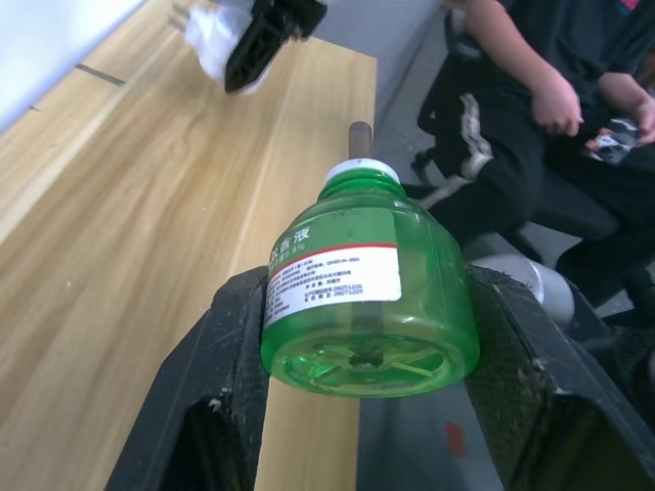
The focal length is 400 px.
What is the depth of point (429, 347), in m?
0.070
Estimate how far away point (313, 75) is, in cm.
47.5
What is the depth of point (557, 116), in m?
0.868
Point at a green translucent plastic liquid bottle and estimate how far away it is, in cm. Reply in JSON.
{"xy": [369, 319], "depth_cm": 6.6}
